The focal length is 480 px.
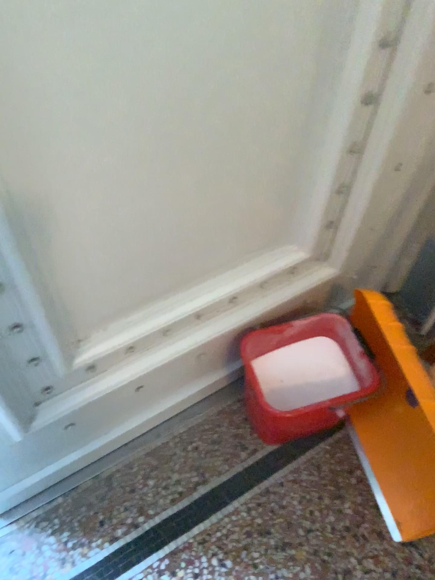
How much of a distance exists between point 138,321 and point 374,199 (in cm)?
62

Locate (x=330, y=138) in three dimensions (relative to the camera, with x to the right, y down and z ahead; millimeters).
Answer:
(213, -272, 896)

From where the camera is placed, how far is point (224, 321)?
1.13 m

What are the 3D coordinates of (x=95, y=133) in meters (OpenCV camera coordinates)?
(-0.16, -0.20, 0.63)

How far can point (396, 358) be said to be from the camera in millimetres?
1099

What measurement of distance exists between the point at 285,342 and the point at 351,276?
0.31m

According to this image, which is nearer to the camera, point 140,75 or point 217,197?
point 140,75

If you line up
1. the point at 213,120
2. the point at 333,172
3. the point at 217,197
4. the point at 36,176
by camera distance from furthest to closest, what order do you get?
the point at 333,172, the point at 217,197, the point at 213,120, the point at 36,176

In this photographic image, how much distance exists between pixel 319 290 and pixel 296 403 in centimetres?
35

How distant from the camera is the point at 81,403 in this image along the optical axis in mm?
1036

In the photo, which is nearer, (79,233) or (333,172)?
(79,233)

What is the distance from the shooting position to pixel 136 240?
813 mm

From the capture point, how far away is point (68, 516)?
3.80 ft

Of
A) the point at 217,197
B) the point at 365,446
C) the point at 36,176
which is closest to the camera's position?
the point at 36,176

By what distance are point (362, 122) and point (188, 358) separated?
657 millimetres

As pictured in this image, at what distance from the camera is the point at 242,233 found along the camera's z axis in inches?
38.2

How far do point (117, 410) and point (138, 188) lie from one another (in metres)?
0.64

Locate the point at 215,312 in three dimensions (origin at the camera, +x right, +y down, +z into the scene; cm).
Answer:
(0, 7, 111)

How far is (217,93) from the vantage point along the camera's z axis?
689mm

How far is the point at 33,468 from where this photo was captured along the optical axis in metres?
1.12

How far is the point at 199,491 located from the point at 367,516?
419 millimetres

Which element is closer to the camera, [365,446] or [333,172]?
[333,172]

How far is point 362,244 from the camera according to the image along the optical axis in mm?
1278
